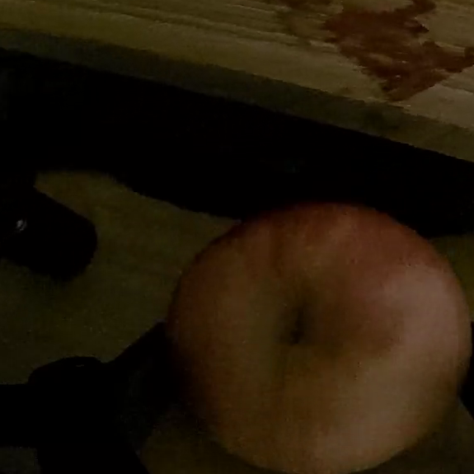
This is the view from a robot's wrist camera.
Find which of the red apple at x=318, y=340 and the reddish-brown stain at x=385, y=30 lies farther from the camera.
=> reddish-brown stain
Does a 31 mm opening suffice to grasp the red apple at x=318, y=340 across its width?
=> no
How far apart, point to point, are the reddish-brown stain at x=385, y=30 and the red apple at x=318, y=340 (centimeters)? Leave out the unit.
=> 10.0
